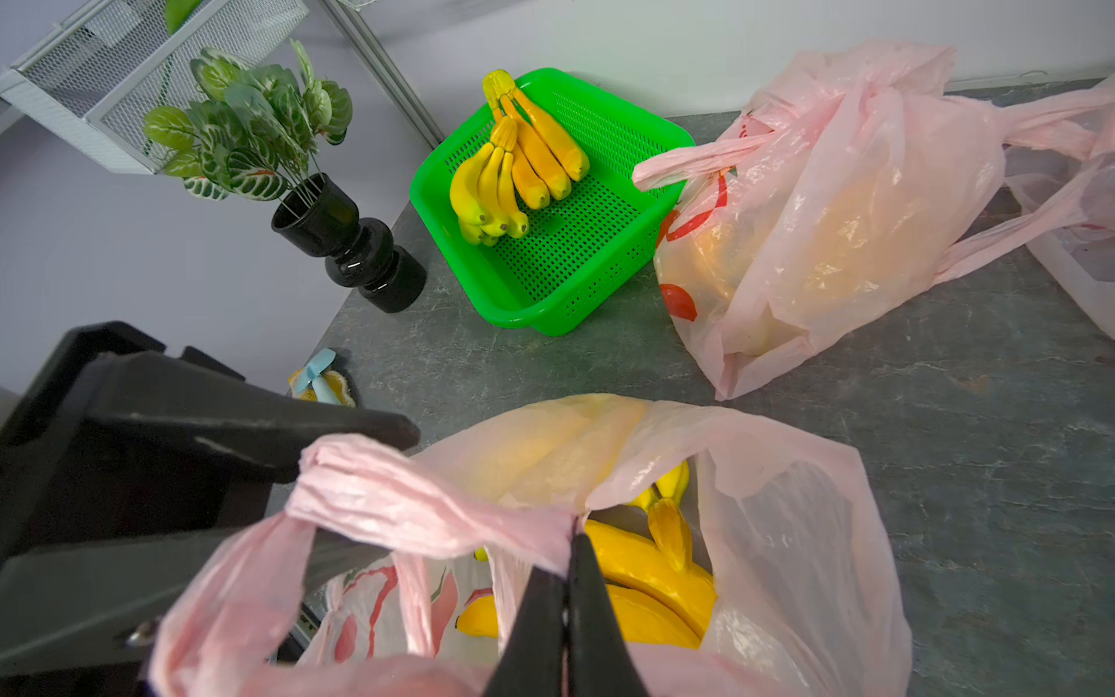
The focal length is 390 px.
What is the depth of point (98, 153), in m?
0.41
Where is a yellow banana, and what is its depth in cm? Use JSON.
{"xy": [567, 151], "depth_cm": 51.7}
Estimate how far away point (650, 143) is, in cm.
42.5
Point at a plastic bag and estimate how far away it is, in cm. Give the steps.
Pixel: (834, 197)
Edge pixels: (818, 53), (934, 284)
Size in the image = sqrt((934 - 818)^2 + (284 - 53)^2) = 258 px
Actual size: about 17.6 cm
Depth = focal length * actual size / size in the image = 390 * 17.6 / 258 = 26.6 cm
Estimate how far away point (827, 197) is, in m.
0.24
